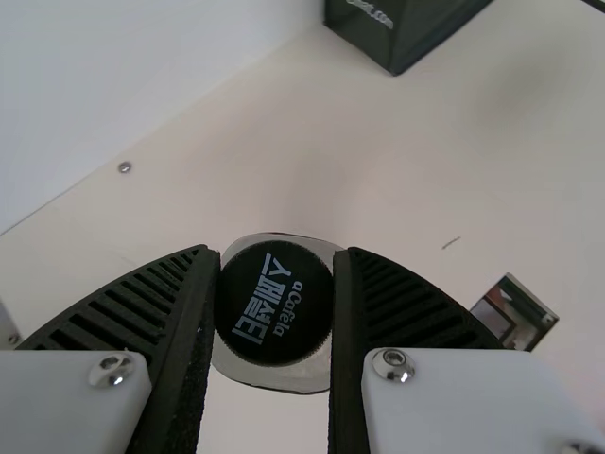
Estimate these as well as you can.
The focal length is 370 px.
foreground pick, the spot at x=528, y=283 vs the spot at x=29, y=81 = The spot at x=29, y=81
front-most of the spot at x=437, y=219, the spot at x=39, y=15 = The spot at x=39, y=15
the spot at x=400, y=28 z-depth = 0.41 m
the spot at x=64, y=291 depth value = 0.36 m
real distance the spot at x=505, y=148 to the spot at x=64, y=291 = 0.49 m
